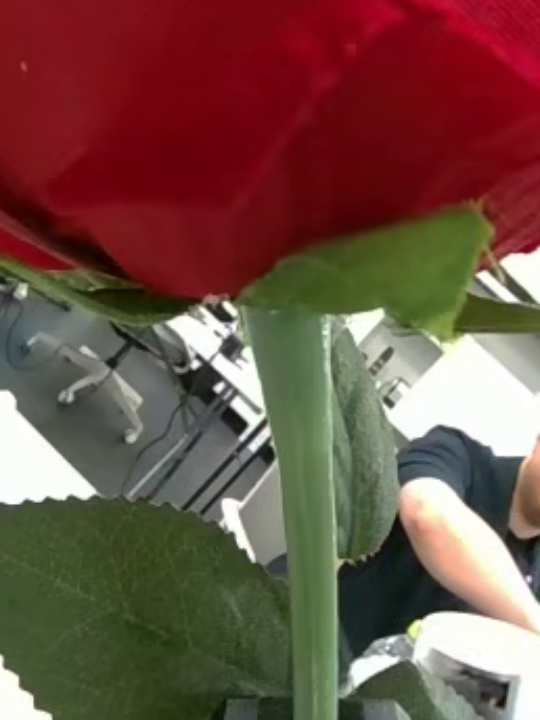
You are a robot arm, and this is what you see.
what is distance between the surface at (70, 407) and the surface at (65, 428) Just about 17.4cm.
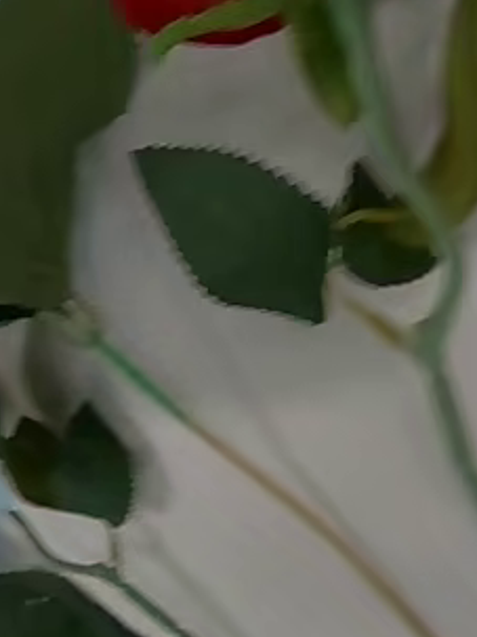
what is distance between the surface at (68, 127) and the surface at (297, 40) Just about 9.0cm.
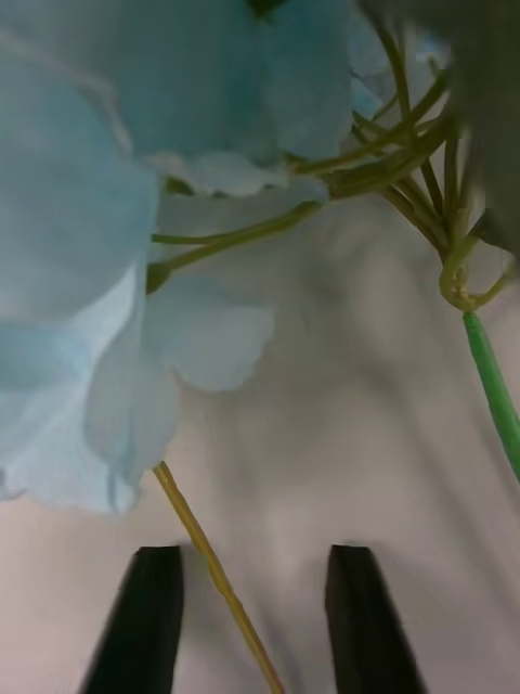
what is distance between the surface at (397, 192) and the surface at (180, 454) Just about 8.7cm.
